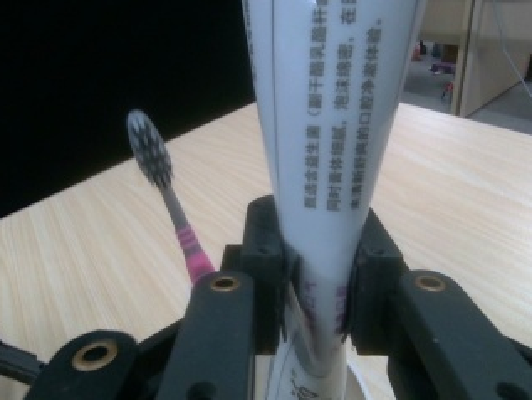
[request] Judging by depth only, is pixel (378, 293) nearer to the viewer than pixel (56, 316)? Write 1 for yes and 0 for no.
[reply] 1
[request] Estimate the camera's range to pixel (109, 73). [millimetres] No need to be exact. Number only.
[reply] 533
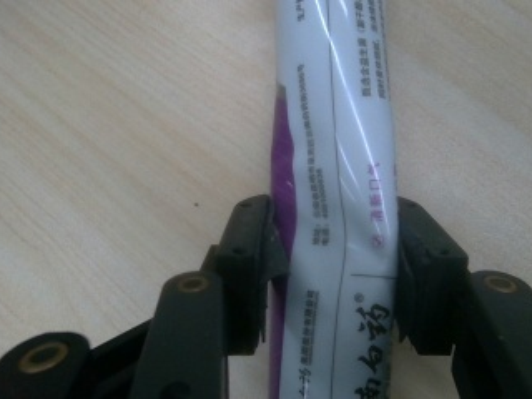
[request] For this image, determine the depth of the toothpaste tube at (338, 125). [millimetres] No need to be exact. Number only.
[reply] 92
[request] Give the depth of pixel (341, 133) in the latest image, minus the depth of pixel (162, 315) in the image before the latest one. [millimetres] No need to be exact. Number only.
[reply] -208
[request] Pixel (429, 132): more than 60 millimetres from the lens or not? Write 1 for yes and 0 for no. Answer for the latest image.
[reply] 1
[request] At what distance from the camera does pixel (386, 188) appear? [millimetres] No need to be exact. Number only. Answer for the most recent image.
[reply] 76
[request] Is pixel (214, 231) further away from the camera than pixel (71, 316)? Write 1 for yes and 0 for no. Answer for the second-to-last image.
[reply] 1
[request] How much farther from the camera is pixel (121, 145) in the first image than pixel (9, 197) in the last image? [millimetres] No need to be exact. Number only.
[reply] 443
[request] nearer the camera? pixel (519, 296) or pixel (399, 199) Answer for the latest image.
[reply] pixel (519, 296)
